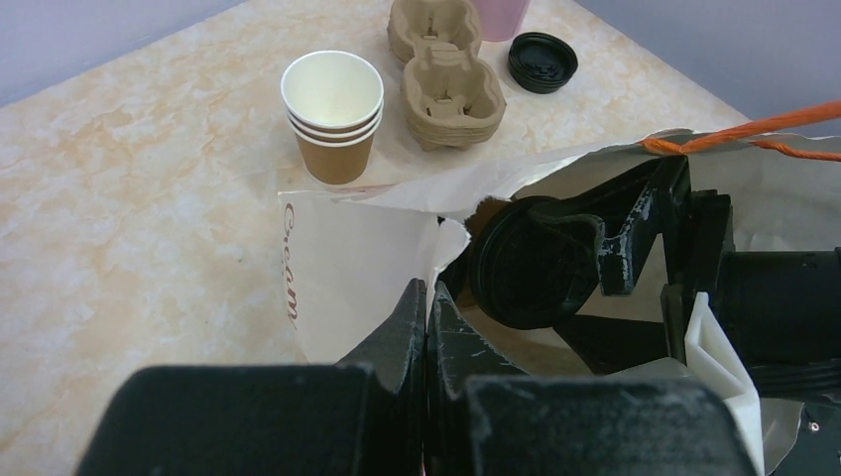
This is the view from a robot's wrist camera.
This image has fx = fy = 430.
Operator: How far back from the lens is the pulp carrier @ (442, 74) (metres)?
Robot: The depth is 0.482 metres.
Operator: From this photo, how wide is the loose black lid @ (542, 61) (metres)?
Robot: Around 0.093 metres across.
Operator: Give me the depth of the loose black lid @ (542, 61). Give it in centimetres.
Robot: I'd estimate 58.4 centimetres.
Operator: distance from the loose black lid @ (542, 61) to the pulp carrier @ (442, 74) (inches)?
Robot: Close to 7.2 inches.
